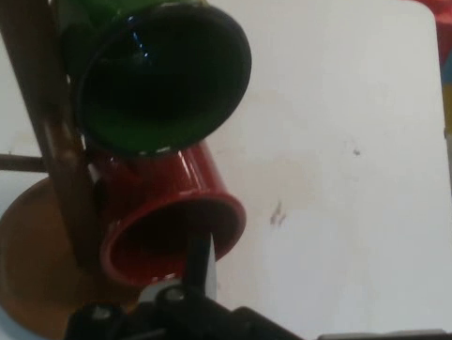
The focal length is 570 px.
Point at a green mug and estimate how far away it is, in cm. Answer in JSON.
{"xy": [158, 60], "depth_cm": 32.3}
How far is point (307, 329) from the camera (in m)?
0.436
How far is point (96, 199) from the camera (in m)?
0.364
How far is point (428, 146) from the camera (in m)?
0.545
